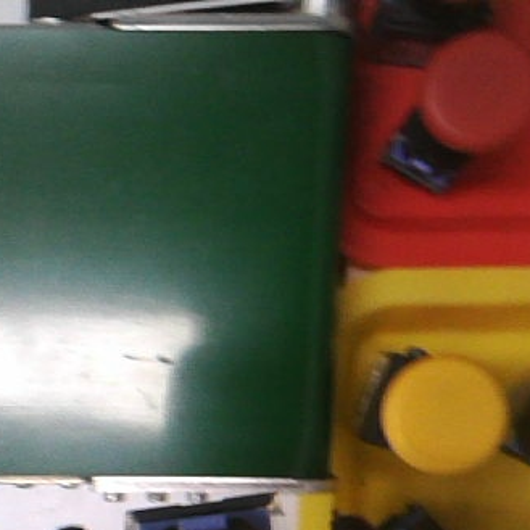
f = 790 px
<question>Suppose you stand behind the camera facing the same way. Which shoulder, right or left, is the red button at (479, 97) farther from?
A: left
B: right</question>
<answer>A</answer>
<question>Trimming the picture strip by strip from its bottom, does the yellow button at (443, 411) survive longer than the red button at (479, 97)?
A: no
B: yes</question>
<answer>A</answer>
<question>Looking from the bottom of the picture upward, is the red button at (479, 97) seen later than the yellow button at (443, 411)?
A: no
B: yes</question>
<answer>B</answer>
